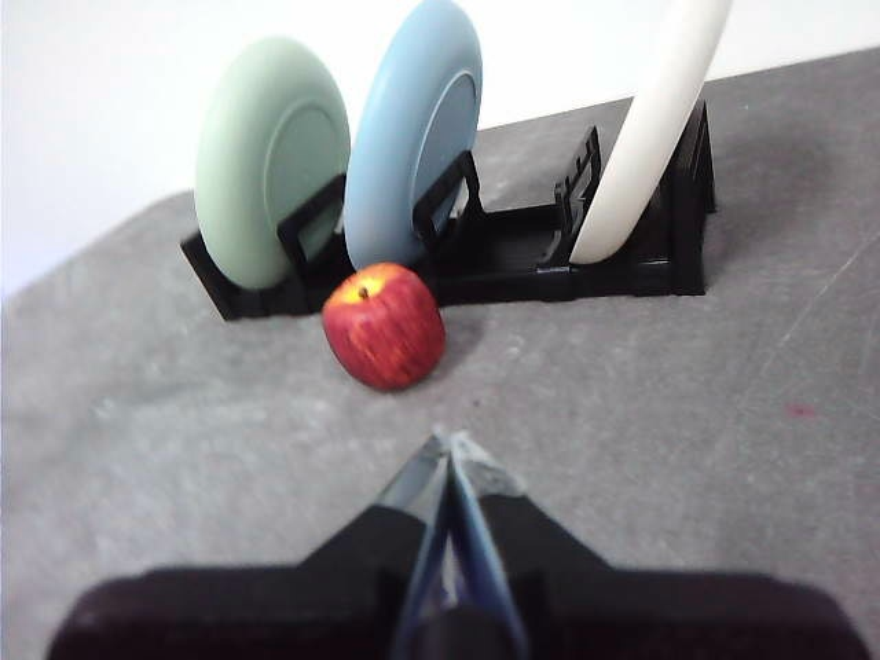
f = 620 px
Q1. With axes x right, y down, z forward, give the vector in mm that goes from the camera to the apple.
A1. -39, -2, 351

